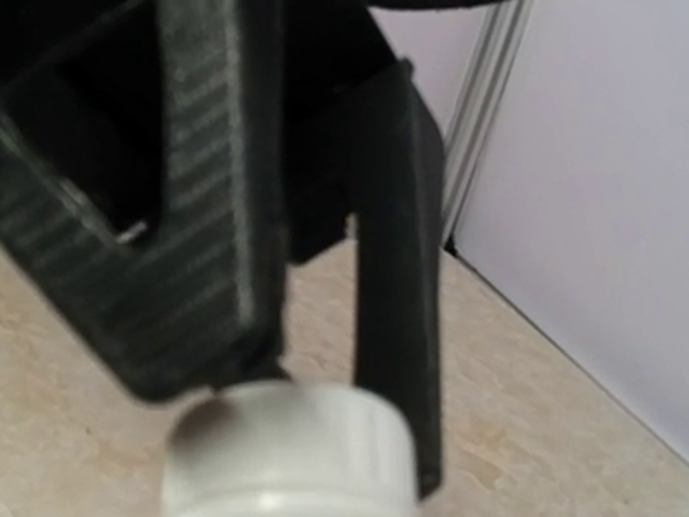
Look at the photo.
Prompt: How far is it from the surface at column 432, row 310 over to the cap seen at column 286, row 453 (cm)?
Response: 4.6

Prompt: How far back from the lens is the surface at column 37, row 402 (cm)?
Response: 52.8

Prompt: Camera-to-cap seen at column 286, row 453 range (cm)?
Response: 9.1

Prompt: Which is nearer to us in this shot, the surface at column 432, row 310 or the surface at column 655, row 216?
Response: surface at column 432, row 310

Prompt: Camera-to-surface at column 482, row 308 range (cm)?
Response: 83.7

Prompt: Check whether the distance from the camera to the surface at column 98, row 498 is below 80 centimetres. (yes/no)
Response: Yes

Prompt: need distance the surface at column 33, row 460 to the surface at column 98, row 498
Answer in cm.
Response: 4.6

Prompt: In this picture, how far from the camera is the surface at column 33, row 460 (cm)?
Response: 48.3

